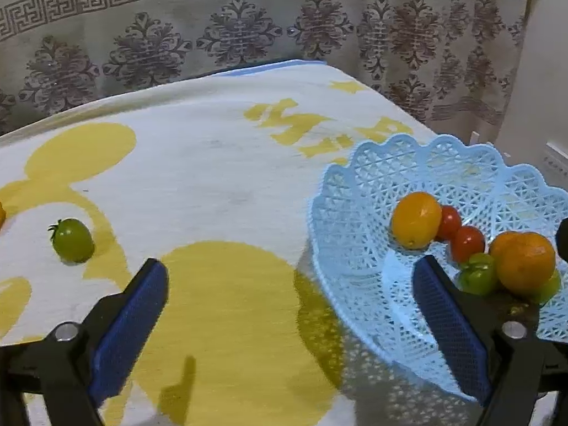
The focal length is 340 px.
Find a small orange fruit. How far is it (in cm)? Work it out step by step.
Position in the image: (414, 225)
Opposite edges: (403, 247), (428, 193)
Size in pixels = sqrt((428 - 403)^2 + (247 - 193)^2) = 60 px
Physical size: about 4.2 cm
Distance = focal length * physical size / size in pixels = 340 * 4.2 / 60 = 23.8 cm
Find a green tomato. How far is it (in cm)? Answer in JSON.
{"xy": [71, 237], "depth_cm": 22.2}
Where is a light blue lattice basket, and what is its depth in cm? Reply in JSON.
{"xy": [365, 272], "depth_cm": 21.0}
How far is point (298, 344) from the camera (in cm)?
18.8
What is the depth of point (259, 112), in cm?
38.2
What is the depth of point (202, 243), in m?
0.252
